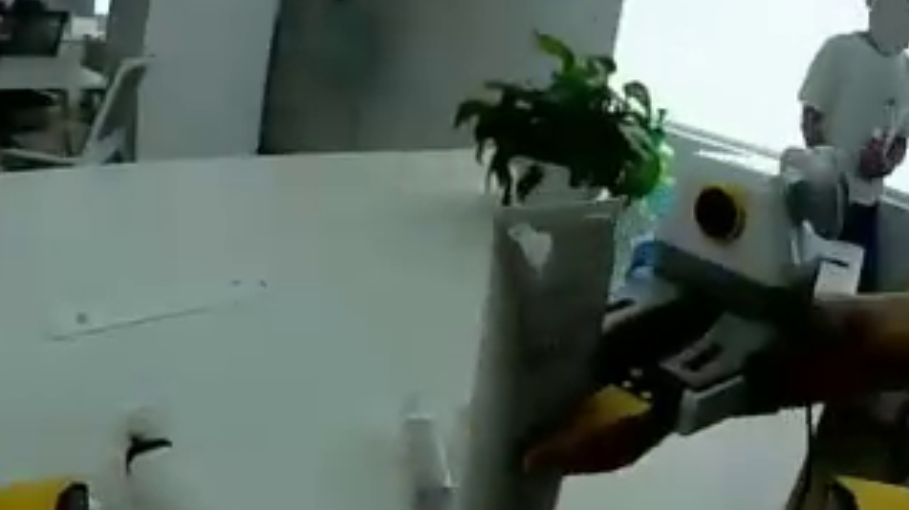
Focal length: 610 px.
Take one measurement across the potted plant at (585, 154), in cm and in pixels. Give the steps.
Physical span ≈ 30.6 cm
Edges: (520, 83), (627, 199)
Span in pixels = √((627 - 520)² + (199 - 83)²) = 158 px
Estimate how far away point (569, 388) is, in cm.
19.8
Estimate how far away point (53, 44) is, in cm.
296.0
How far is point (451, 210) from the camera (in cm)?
115.1
